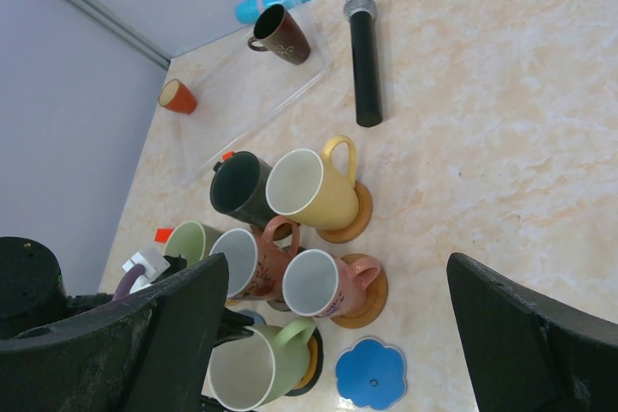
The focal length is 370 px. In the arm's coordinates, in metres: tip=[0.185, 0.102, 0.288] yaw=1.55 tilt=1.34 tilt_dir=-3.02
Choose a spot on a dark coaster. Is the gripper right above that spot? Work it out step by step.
Dark coaster: pixel (305, 385)
Where the gripper would land: (482, 331)
Gap right in the picture ≈ -0.215 m
Gap up in the picture ≈ -0.050 m
Picture right, in the arm's axes = (cos(yaw), sin(yaw)) = (cos(1.55), sin(1.55)) = (0.021, 1.000)
Picture up, in the arm's axes = (-sin(yaw), cos(yaw)) = (-1.000, 0.021)
Move = gap right × picture right + gap up × picture up = -0.215 × (0.021, 1.000) + (-0.050) × (-1.000, 0.021) = (0.045, -0.216) m
Target = tip + move = (0.185, 0.102) + (0.045, -0.216) = (0.230, -0.114) m
Length of the move = √(0.045² + (-0.216)²) = 0.221 m
Lined up (within 0.02 m)? 0.221 ≥ 0.02, so no
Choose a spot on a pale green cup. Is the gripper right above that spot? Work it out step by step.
Pale green cup: pixel (259, 364)
Where the gripper would land: (482, 331)
Gap right in the picture ≈ -0.222 m
Gap up in the picture ≈ -0.030 m
Picture right, in the arm's axes = (cos(yaw), sin(yaw)) = (cos(1.55), sin(1.55)) = (0.021, 1.000)
Picture up, in the arm's axes = (-sin(yaw), cos(yaw)) = (-1.000, 0.021)
Move = gap right × picture right + gap up × picture up = -0.222 × (0.021, 1.000) + (-0.030) × (-1.000, 0.021) = (0.025, -0.223) m
Target = tip + move = (0.185, 0.102) + (0.025, -0.223) = (0.210, -0.121) m
Length of the move = √(0.025² + (-0.223)²) = 0.224 m
Lined up (within 0.02 m)? 0.224 ≥ 0.02, so no
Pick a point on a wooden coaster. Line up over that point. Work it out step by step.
Wooden coaster: pixel (335, 236)
Where the gripper would land: (482, 331)
Gap right in the picture ≈ -0.167 m
Gap up in the picture ≈ 0.128 m
Picture right, in the arm's axes = (cos(yaw), sin(yaw)) = (cos(1.55), sin(1.55)) = (0.021, 1.000)
Picture up, in the arm's axes = (-sin(yaw), cos(yaw)) = (-1.000, 0.021)
Move = gap right × picture right + gap up × picture up = -0.167 × (0.021, 1.000) + 0.128 × (-1.000, 0.021) = (-0.132, -0.164) m
Target = tip + move = (0.185, 0.102) + (-0.132, -0.164) = (0.053, -0.062) m
Length of the move = √((-0.132)² + (-0.164)²) = 0.211 m
Already lined up (within 0.02 m)? 0.211 ≥ 0.02, so no
